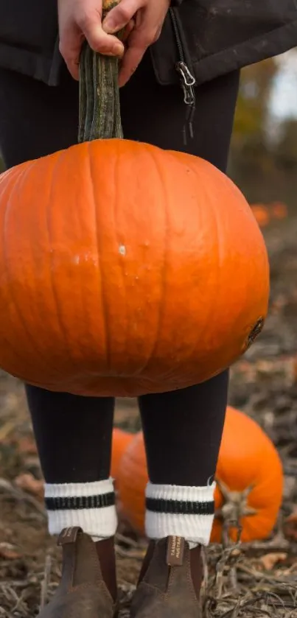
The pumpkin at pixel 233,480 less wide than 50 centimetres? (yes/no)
yes
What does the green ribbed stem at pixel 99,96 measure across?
approx. 5 centimetres
